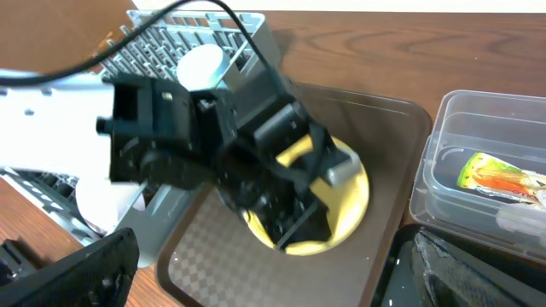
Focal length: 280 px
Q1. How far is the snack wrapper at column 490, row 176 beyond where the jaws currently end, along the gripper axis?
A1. 0.214 metres

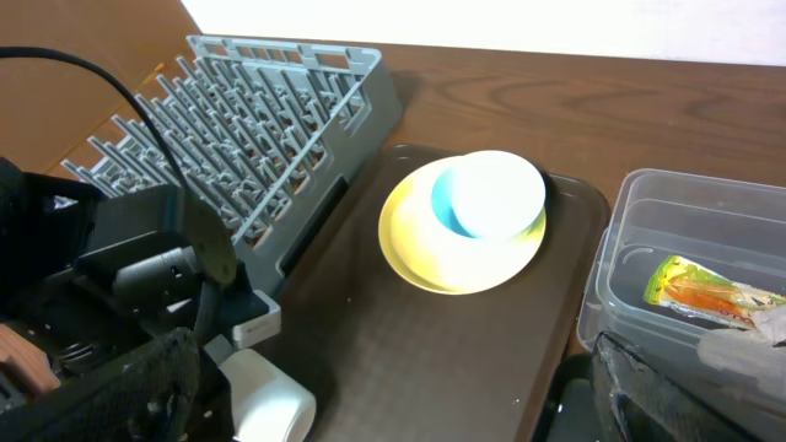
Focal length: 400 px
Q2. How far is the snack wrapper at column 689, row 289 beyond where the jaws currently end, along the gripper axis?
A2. 0.210 metres

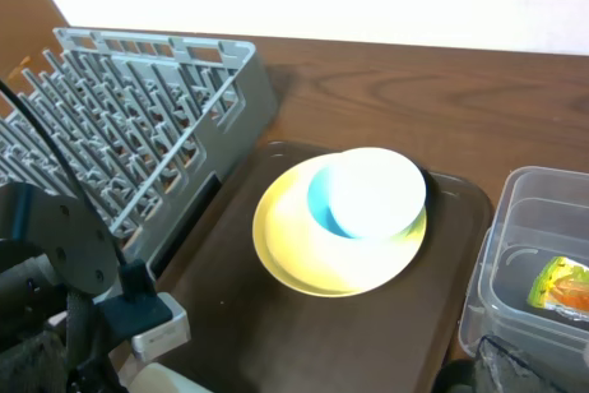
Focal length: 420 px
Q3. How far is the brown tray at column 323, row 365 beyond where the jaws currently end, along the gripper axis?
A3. 0.219 metres

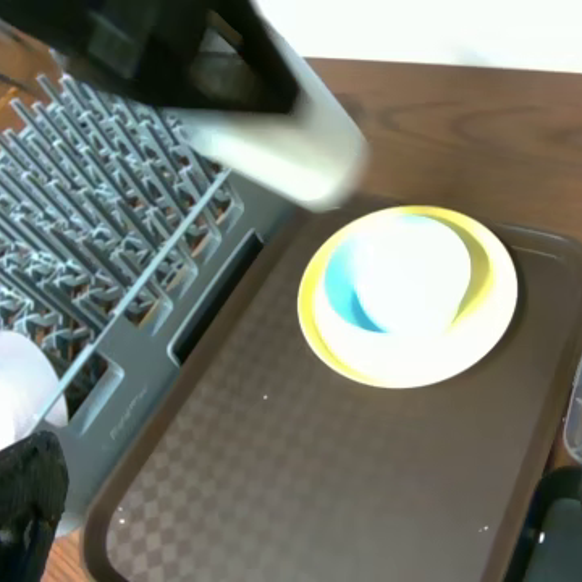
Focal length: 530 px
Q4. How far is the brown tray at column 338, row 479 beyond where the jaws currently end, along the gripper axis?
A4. 0.223 metres

